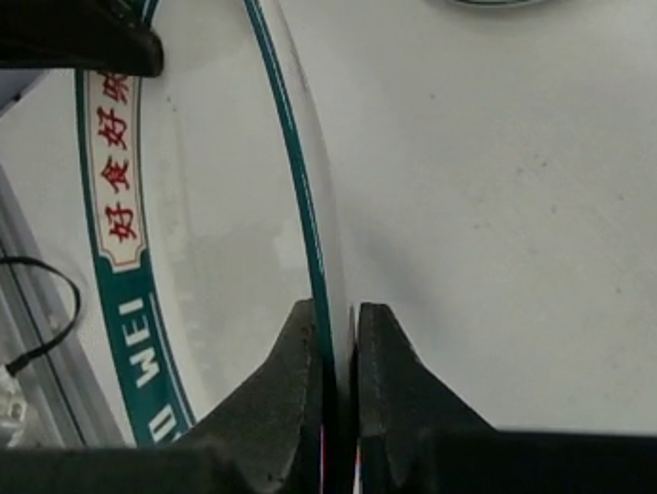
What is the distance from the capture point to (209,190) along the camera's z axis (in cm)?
22.1

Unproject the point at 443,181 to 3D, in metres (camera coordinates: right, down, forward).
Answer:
(0.076, -0.044, 0.490)

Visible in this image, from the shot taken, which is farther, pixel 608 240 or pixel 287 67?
pixel 608 240

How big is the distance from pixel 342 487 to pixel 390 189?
1.304 ft

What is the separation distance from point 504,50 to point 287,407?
450 mm

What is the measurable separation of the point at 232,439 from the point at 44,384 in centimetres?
53.4

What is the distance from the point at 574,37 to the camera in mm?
479

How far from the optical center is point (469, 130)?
0.492m

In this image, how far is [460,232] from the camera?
0.477m

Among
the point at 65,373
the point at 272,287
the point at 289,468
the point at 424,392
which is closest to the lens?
the point at 289,468

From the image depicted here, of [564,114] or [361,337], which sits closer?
[361,337]

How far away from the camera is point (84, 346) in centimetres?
57.6

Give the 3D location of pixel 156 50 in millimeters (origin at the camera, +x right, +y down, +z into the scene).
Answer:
(-51, -58, 220)

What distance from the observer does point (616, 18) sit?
1.545 feet

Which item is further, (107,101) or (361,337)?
(107,101)

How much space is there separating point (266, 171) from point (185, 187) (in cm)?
4.9

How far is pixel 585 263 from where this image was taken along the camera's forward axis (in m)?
0.440

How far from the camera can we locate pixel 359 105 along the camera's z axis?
53.1 centimetres

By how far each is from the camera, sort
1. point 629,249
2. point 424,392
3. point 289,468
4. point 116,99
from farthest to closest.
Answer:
point 629,249 → point 116,99 → point 424,392 → point 289,468

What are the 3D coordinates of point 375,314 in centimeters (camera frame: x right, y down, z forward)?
(0.8, 1.2, 13.3)

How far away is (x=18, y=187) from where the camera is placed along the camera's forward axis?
652mm

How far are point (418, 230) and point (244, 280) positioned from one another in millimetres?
287

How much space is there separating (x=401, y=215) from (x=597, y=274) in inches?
5.12
